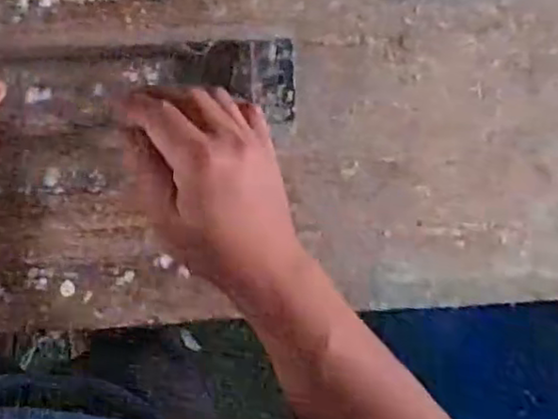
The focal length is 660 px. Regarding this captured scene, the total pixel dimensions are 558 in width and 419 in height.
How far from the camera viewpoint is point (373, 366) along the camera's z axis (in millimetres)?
417

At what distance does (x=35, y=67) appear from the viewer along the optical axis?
49.6cm

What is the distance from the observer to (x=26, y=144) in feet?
1.63

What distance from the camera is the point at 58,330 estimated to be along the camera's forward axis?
0.51m

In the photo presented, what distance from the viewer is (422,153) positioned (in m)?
0.60

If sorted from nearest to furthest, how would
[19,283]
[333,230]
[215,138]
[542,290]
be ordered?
[215,138]
[19,283]
[333,230]
[542,290]

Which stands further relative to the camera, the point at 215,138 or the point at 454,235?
the point at 454,235

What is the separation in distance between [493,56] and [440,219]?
0.485 ft

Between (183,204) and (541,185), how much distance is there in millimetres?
366

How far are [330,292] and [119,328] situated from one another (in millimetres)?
191

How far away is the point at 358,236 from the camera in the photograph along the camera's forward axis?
58.3 centimetres

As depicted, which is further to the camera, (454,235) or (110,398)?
(454,235)

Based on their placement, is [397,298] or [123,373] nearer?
[123,373]

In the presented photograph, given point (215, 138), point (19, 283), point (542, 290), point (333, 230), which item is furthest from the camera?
point (542, 290)

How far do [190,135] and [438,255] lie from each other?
0.29m

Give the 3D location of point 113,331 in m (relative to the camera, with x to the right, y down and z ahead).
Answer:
(-0.132, 0.098, 0.523)

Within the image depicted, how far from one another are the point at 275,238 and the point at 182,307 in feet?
0.53

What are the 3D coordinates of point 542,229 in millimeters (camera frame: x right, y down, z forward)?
(211, 13, 634)

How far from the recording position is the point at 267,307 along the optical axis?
39.6 cm

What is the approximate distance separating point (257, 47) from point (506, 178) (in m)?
0.25

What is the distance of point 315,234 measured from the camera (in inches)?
22.66

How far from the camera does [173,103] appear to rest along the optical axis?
1.307 feet

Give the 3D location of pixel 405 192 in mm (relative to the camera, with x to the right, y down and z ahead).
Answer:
(97, -16, 587)
